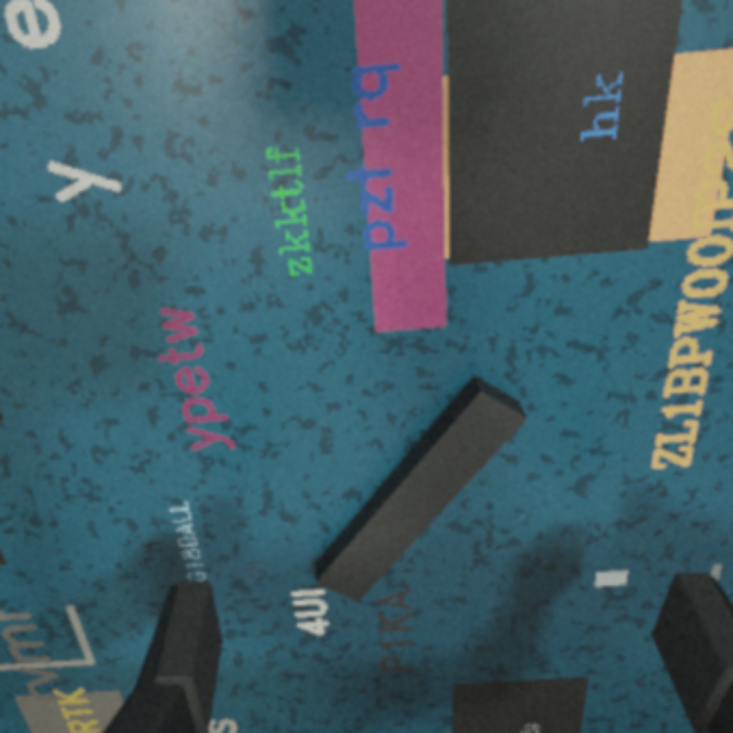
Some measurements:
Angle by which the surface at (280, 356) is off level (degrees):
0 degrees
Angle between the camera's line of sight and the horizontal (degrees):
60 degrees
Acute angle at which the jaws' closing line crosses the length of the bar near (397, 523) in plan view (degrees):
56 degrees
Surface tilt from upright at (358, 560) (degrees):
90 degrees
